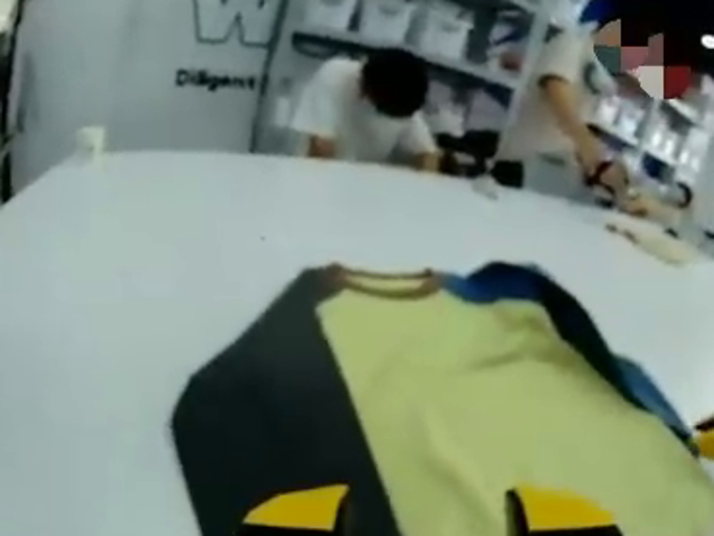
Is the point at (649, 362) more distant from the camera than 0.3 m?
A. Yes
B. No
A. Yes
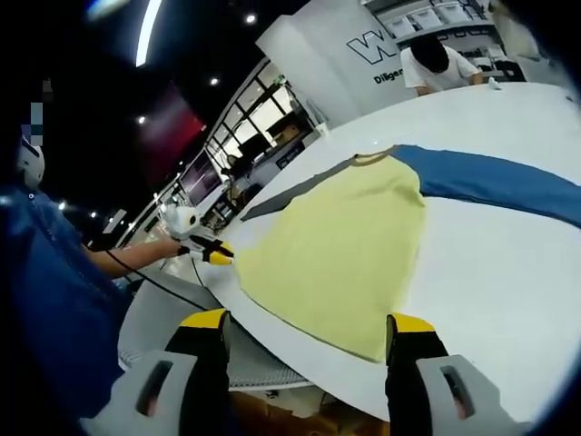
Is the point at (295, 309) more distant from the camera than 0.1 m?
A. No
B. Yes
B. Yes
